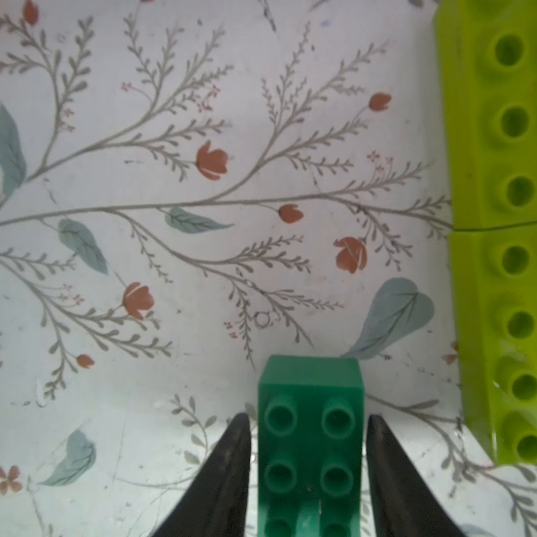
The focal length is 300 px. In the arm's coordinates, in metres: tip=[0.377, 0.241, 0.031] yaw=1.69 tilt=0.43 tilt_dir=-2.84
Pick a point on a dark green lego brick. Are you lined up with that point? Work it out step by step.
Dark green lego brick: pixel (310, 446)
Spot straight below the gripper: (310, 434)
Gap right in the picture ~ 0.000 m
Gap up in the picture ~ 0.004 m
Picture right, in the arm's axes = (cos(yaw), sin(yaw)) = (cos(1.69), sin(1.69)) = (-0.119, 0.993)
Picture up, in the arm's axes = (-sin(yaw), cos(yaw)) = (-0.993, -0.119)
Move = gap right * picture right + gap up * picture up = 0.000 * (-0.119, 0.993) + 0.004 * (-0.993, -0.119) = (-0.004, 0.000) m
Target = tip + move = (0.377, 0.241) + (-0.004, 0.000) = (0.373, 0.241) m
Length of the move = sqrt((-0.004)**2 + 0.000**2) = 0.004 m
Lined up (within 0.02 m)? 0.004 < 0.02, so yes
